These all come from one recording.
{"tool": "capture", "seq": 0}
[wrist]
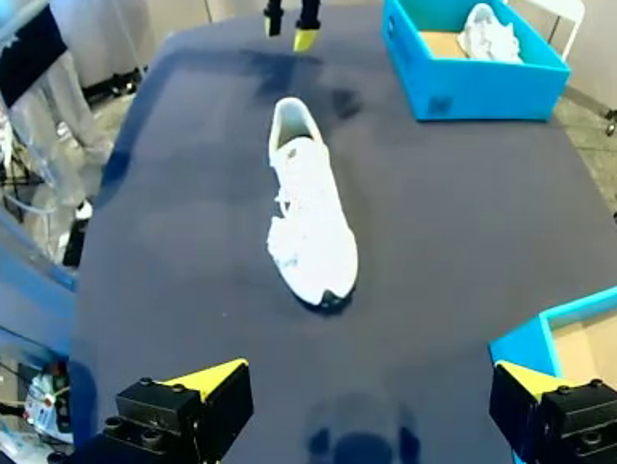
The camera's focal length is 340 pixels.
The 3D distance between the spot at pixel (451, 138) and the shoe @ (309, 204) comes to 31.6 cm.
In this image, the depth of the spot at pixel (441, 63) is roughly 46.0 cm.
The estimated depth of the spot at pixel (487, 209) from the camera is 47.1 cm.
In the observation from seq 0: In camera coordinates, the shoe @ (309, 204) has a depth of 41.0 cm.
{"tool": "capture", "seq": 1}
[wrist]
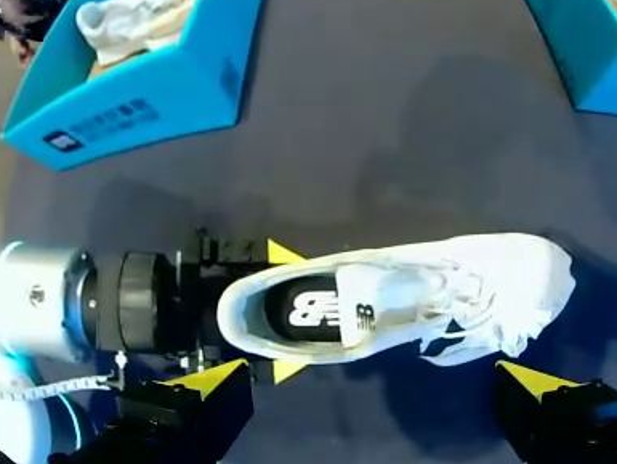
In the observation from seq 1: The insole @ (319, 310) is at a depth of 27.0 cm.
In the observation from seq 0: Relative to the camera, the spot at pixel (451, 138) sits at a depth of 54.9 cm.
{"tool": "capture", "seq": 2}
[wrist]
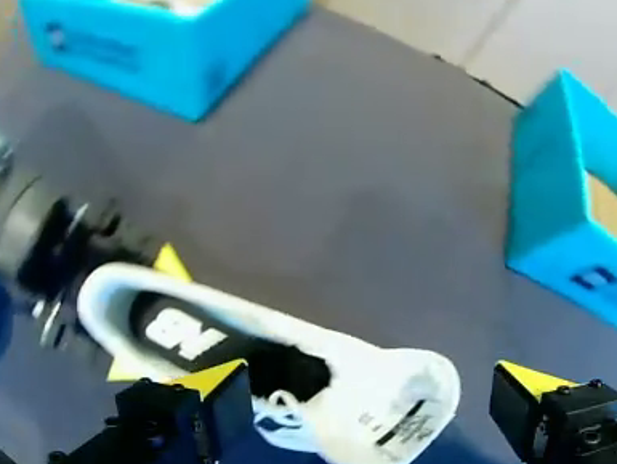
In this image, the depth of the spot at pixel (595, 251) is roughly 26.5 cm.
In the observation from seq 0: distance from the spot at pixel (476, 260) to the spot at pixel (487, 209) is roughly 9.5 cm
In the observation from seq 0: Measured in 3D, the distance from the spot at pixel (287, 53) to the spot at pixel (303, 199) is 50.7 cm.
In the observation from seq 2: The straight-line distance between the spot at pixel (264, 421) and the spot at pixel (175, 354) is 8.7 cm.
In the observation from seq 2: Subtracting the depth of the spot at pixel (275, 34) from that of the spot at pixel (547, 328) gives -8.9 cm.
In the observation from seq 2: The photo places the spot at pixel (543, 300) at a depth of 36.0 cm.
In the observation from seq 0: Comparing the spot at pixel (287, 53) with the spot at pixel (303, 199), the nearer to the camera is the spot at pixel (303, 199).
